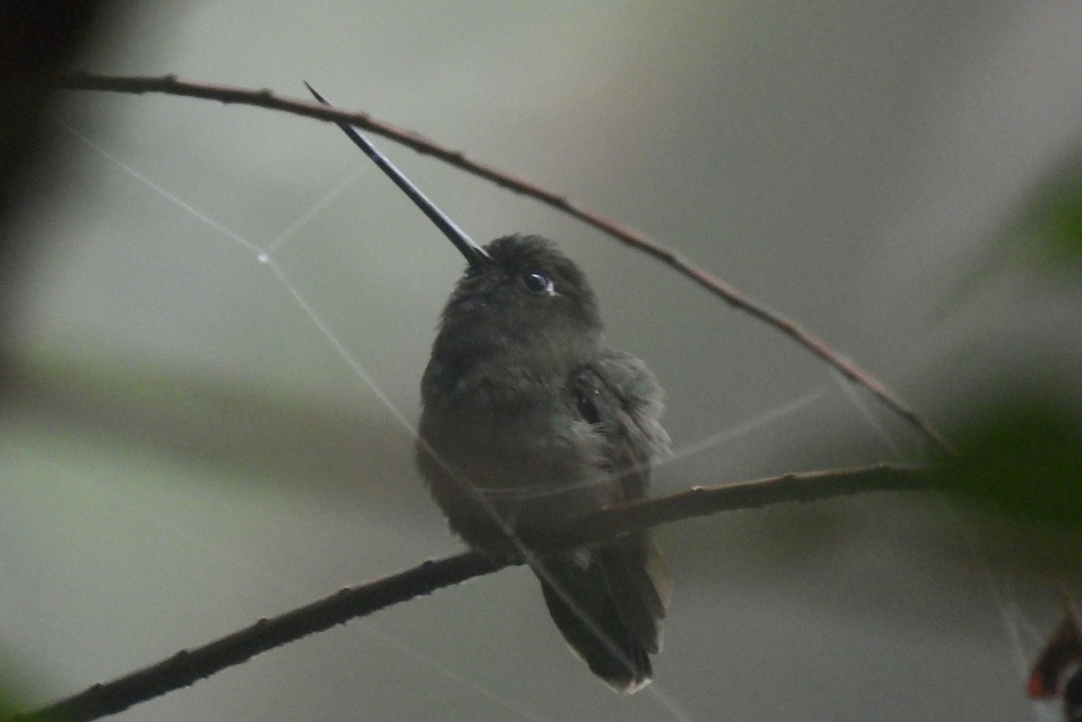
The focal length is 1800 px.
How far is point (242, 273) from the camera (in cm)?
25.3
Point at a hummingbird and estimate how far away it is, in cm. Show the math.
Location: (541, 434)
Endpoints: (305, 82), (632, 690)
Apparent size = √((632 - 305)² + (690 - 82)²) = 690 px
Real size ≈ 9.2 cm
Distance = focal length × real size / apparent size = 1800 × 9.2 / 690 = 24.0 cm
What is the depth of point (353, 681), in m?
0.28
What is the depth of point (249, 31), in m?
0.23
